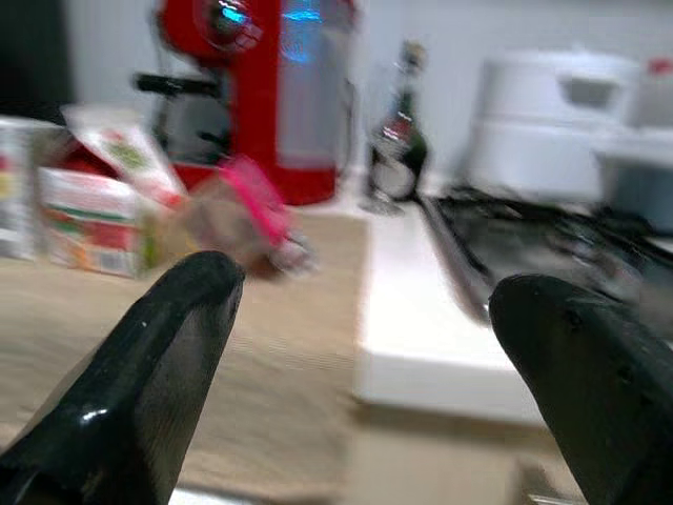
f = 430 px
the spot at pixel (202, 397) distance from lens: 8.3 centimeters
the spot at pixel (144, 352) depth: 6.1 centimeters
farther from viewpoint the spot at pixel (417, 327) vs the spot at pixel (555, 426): the spot at pixel (417, 327)
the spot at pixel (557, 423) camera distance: 8.1 centimeters
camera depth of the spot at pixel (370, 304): 29.0 centimeters
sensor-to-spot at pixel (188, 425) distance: 7.7 centimeters
